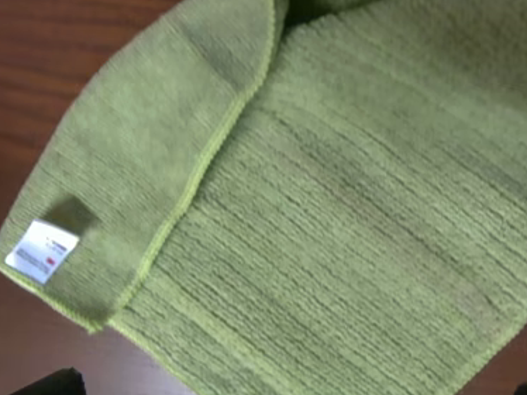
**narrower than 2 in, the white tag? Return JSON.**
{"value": true}

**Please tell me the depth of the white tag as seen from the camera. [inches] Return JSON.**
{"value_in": 8.7}

